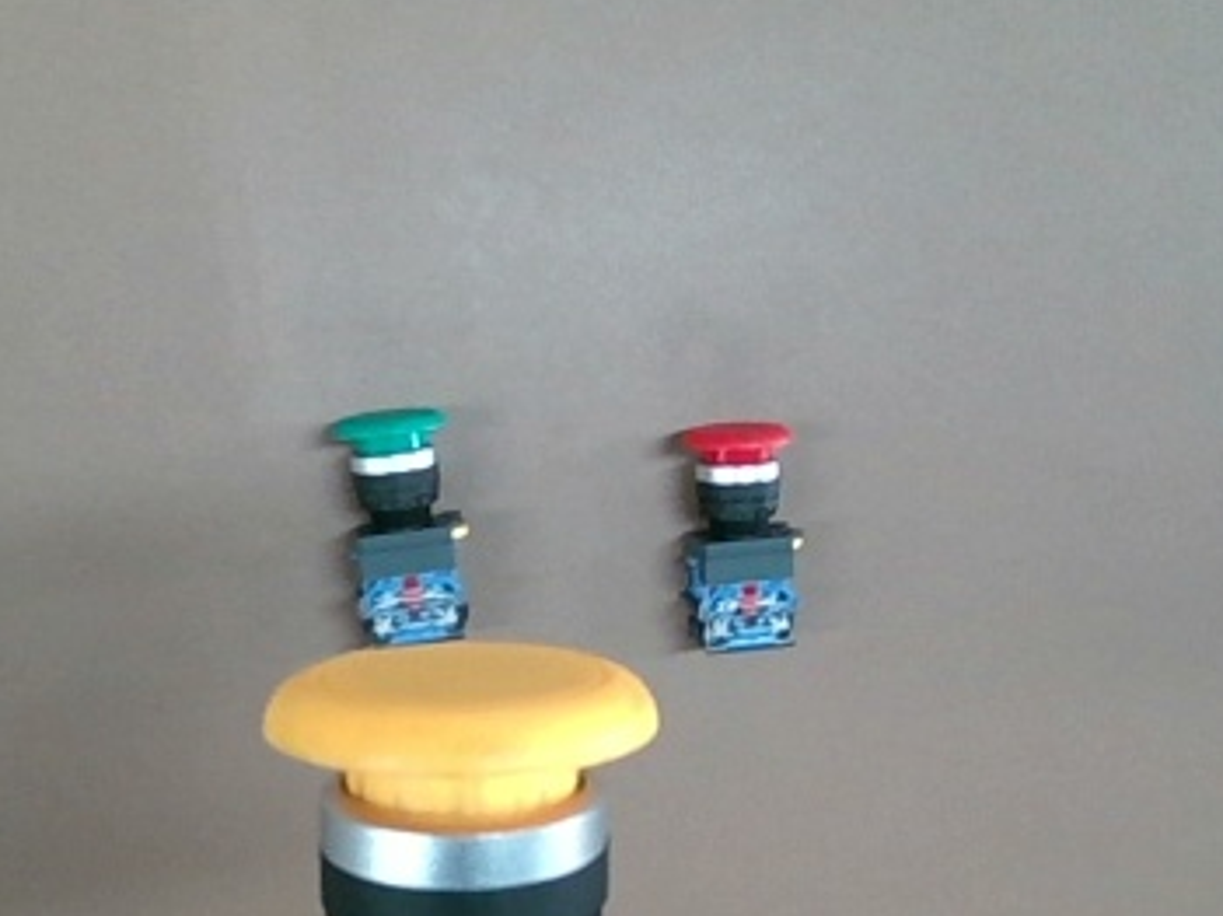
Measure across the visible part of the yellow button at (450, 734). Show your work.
True size ≈ 4.0 cm
Edges: (267, 734), (651, 734)
Apparent size = 651 − 267 = 384 px
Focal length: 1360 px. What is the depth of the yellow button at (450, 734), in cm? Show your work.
Distance = focal length × true size / apparent size = 1360 × 4.0 / 384 = 14.2 cm
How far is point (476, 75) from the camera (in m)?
0.45
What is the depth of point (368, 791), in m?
0.14
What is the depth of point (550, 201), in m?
0.46
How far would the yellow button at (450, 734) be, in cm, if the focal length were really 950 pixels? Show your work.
Distance = focal length × true size / apparent size = 950 × 4.0 / 384 = 9.9 cm
